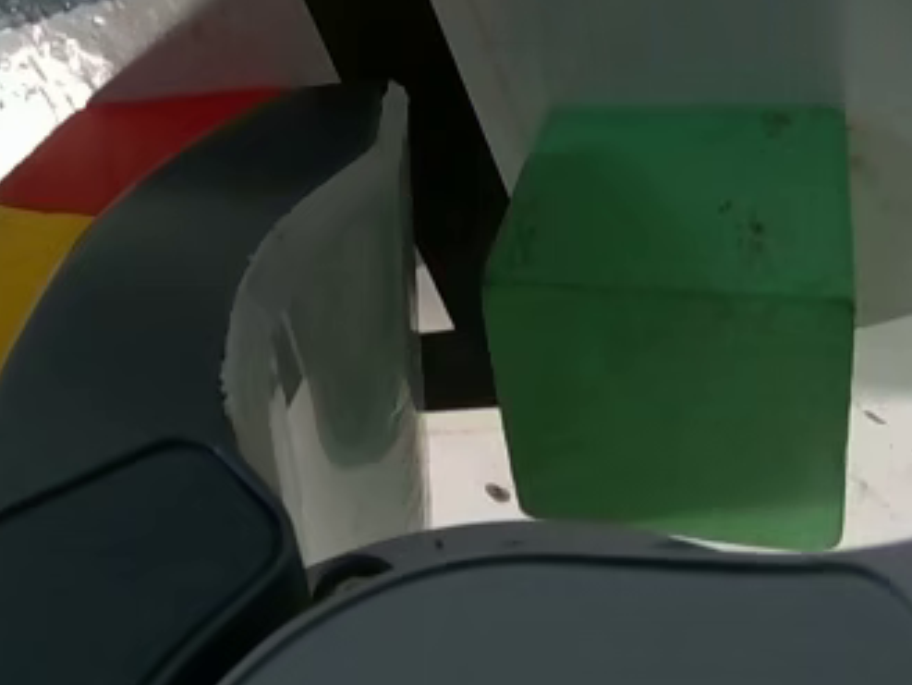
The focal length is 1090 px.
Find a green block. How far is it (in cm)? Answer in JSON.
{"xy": [669, 267], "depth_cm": 11.6}
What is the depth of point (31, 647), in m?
0.062
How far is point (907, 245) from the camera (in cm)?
14.6
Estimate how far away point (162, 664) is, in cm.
6.1
